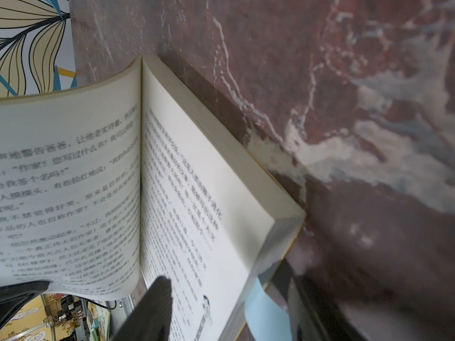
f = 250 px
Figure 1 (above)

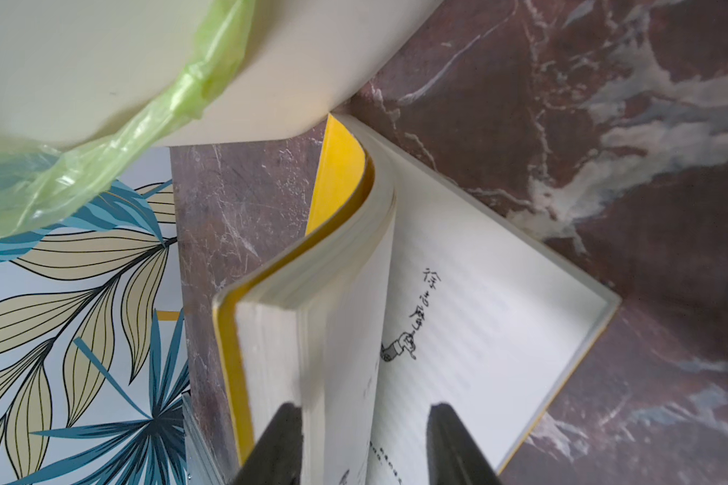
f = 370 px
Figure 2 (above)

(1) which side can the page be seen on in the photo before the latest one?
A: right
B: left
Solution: B
